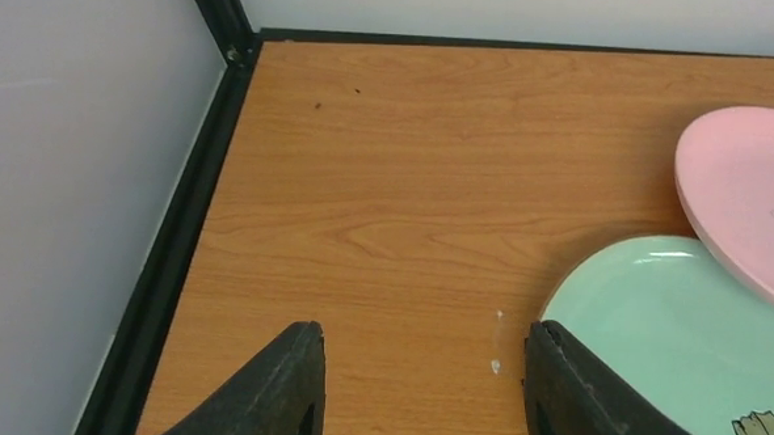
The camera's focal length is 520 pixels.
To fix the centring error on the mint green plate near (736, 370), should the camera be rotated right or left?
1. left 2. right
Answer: 2. right
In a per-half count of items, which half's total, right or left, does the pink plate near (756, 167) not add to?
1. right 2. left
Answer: 2. left
